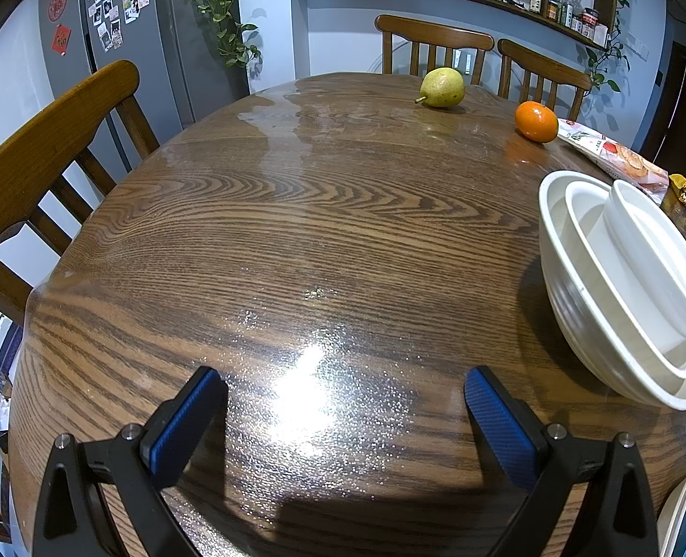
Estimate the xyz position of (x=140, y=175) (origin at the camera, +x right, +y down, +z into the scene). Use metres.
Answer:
(-0.206, -0.107, 0.228)

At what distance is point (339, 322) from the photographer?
12.9cm

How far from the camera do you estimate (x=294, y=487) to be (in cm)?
8.5

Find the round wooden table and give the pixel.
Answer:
(298, 225)

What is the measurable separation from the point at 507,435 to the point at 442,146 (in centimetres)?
24.6

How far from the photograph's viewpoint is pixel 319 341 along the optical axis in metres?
0.123

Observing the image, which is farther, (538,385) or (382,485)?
(538,385)

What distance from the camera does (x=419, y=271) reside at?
14.7 cm

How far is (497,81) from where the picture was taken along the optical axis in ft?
2.969

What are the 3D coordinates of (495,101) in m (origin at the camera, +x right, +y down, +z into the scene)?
(0.265, -0.313, 0.383)

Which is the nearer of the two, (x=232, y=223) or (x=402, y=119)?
(x=232, y=223)

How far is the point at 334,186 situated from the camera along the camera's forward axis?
7.60 inches

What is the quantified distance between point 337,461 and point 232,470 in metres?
0.041

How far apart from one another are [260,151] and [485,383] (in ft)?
0.787

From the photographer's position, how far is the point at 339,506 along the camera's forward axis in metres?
0.080

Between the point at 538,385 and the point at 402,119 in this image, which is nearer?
the point at 538,385

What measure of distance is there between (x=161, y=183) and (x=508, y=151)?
1.120ft

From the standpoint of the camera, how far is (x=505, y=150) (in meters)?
0.248
